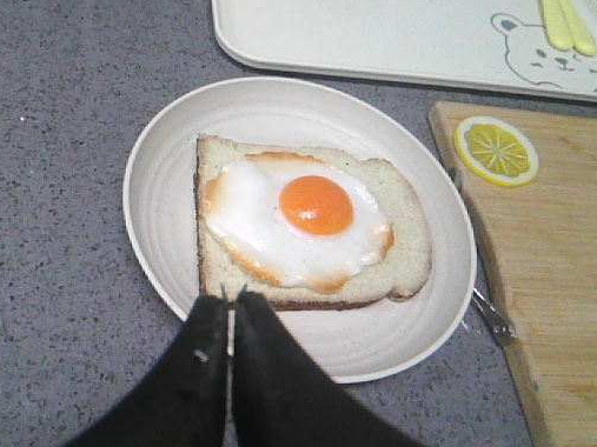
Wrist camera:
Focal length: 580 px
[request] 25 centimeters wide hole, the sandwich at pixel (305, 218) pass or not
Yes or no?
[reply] yes
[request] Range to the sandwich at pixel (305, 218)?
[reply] 31.2 centimeters
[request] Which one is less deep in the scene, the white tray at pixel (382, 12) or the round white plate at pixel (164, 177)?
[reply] the round white plate
